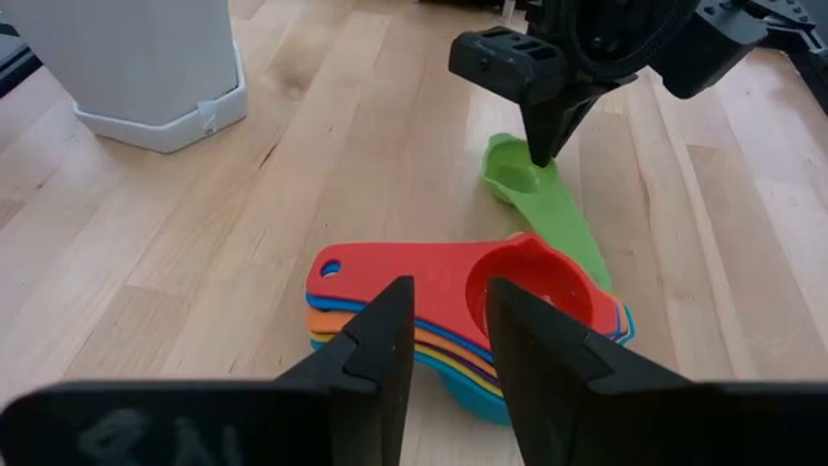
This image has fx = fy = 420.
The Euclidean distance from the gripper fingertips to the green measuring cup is 205 millimetres.
